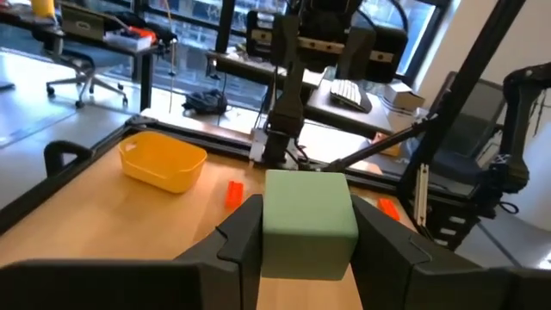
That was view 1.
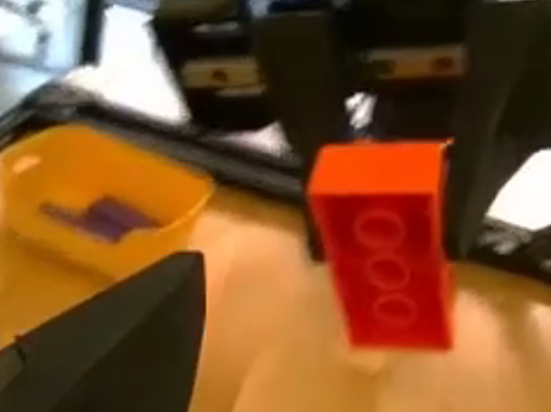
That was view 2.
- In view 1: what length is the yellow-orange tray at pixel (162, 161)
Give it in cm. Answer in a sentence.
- The estimate for the length of the yellow-orange tray at pixel (162, 161) is 16.7cm.
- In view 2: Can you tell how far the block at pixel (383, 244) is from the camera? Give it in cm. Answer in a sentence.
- Measured from the camera, the block at pixel (383, 244) is 20.5cm away.
